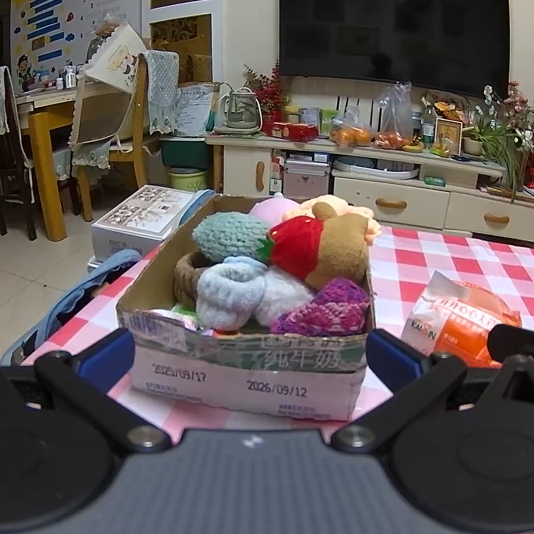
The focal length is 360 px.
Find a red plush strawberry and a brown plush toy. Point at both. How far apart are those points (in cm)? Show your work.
Red plush strawberry: at (295, 242), depth ≈ 31.1 cm
Brown plush toy: at (338, 248), depth ≈ 29.9 cm
Gap across the image ≈ 3.6 cm
Depth gap = 31.1 - 29.9 = 1.2 cm
Straight-line distance = √(gap across the image² + depth gap²) = √(3.6² + 1.2²) = 3.8 cm
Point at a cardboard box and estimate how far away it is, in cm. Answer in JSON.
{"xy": [249, 374], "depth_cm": 25.6}
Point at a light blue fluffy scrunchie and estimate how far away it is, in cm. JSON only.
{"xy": [228, 292], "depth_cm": 29.1}
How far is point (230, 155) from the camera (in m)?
1.588
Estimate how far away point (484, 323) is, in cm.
27.6
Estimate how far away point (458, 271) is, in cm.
49.7
